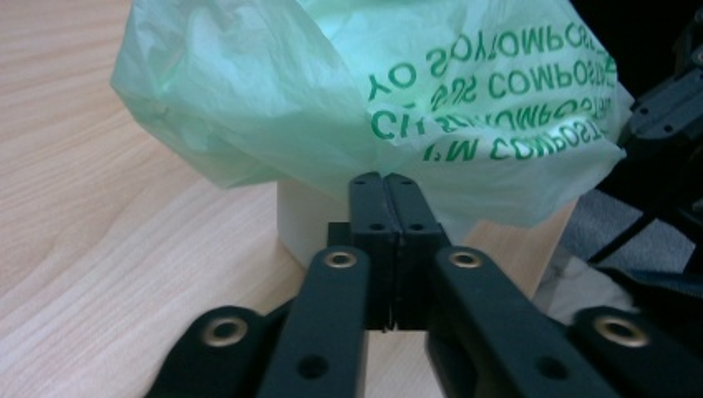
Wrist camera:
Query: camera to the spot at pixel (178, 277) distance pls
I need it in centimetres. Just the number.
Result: 22.0
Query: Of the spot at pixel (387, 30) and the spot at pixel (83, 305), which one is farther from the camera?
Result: spot at pixel (83, 305)
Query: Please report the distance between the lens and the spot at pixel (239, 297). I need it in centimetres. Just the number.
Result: 22.0
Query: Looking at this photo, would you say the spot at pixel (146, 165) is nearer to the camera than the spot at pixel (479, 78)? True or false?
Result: false
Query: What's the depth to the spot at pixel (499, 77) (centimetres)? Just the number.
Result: 13.9
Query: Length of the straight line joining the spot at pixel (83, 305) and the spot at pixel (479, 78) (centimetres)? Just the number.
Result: 23.3
